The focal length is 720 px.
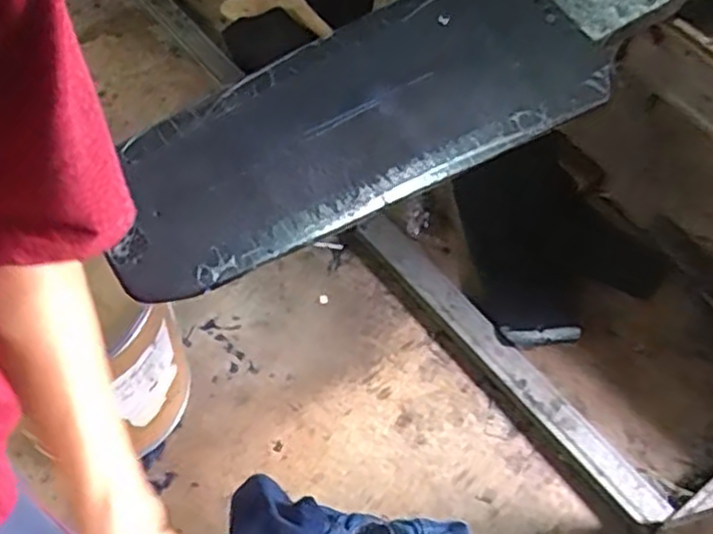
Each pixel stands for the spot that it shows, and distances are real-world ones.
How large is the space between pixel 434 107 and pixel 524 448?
3.133 feet

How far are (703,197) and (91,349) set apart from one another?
138.8 centimetres

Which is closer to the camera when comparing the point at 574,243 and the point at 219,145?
the point at 219,145

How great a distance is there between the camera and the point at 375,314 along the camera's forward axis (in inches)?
59.14

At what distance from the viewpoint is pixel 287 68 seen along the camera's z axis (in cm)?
65.8

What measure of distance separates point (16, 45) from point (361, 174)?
36.3cm

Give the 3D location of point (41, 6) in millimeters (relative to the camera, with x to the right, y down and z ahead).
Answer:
(-117, -97, 258)

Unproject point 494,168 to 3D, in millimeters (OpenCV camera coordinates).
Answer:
(286, -207, 1593)

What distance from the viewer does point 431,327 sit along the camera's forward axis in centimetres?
149.4

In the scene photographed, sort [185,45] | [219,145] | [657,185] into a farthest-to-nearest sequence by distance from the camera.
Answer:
[185,45]
[657,185]
[219,145]

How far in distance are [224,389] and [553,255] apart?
772 mm

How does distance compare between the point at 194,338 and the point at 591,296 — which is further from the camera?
the point at 591,296

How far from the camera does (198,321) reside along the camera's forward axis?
4.814 ft

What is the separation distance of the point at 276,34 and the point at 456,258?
732 mm

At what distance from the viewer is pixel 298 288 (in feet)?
4.984

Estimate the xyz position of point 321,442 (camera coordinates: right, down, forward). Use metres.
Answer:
(-0.071, 0.341, 1.380)

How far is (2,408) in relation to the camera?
0.493 meters

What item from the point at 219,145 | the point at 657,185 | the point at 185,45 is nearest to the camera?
the point at 219,145

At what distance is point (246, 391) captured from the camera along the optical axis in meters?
1.418

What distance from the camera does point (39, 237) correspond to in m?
0.378

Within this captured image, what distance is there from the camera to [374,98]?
0.646m

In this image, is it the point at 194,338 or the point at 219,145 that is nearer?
the point at 219,145

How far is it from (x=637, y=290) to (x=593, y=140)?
0.334m
